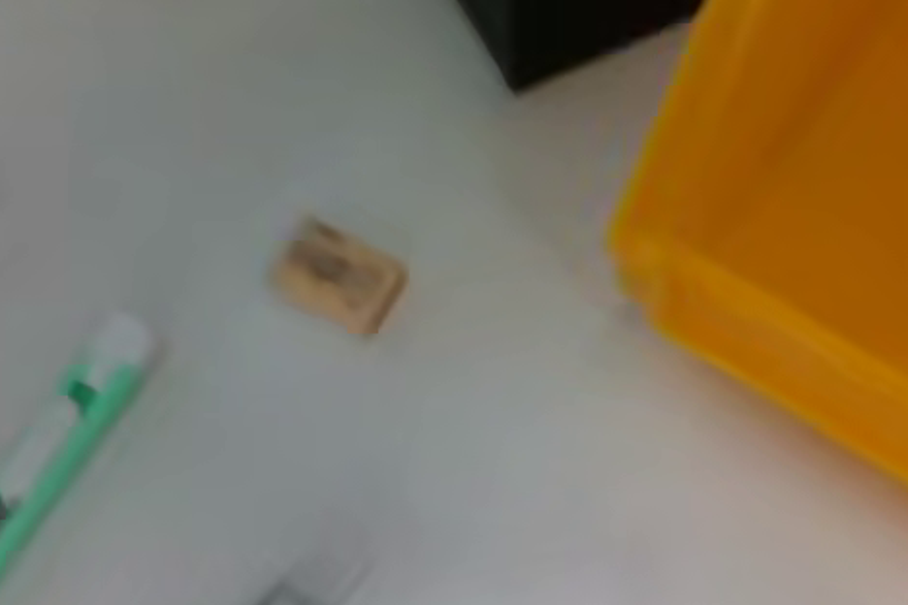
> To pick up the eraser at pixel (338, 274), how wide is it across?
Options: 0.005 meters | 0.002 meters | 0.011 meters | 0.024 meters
0.024 meters
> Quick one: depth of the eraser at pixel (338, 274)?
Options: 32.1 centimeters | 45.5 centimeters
32.1 centimeters
